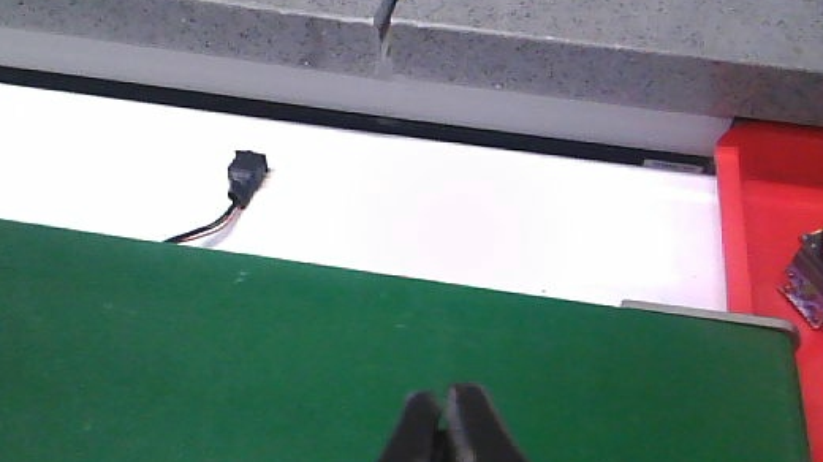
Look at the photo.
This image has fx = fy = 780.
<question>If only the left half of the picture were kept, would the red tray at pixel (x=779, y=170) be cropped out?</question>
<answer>yes</answer>
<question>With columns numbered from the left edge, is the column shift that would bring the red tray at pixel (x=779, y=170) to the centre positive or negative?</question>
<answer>negative</answer>
